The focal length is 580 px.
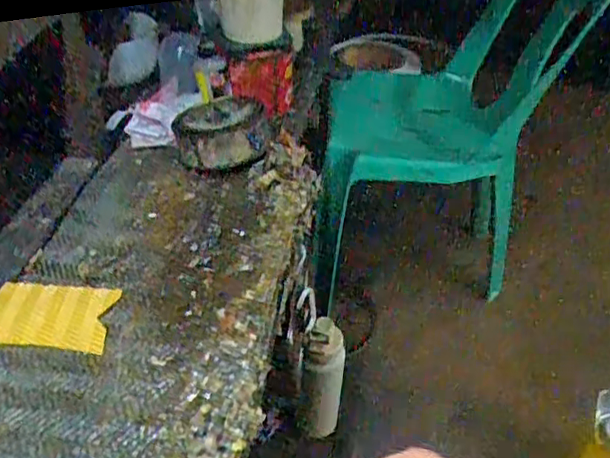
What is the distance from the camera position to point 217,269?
52.4 centimetres

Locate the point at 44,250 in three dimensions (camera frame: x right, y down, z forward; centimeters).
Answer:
(-24.2, 2.0, 55.7)

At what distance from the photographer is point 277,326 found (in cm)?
50.5

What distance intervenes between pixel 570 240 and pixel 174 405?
0.482 metres

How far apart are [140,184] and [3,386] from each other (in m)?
0.265

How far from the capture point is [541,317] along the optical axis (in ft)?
2.727

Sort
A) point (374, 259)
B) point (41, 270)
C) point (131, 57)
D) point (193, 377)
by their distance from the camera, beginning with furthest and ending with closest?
point (374, 259) > point (131, 57) > point (41, 270) > point (193, 377)

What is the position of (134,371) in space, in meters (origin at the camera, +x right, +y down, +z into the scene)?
(-0.128, 0.107, 0.447)

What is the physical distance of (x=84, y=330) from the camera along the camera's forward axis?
1.560 ft

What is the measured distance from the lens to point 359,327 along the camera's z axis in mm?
975

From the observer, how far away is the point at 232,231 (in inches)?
22.17

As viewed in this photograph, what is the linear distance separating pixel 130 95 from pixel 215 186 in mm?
249

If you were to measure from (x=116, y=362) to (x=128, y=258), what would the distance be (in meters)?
0.126

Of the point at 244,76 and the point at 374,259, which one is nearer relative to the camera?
the point at 244,76

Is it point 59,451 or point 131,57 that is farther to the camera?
point 131,57

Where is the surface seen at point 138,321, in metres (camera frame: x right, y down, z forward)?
(-0.136, 0.076, 0.486)

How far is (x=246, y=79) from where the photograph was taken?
762 millimetres

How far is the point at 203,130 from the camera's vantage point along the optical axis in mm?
644

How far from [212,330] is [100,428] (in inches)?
4.15

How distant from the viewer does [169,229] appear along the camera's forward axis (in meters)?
0.579

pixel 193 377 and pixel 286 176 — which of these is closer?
pixel 193 377

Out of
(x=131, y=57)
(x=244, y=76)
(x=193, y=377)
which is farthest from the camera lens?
(x=131, y=57)

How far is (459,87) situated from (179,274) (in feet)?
1.307
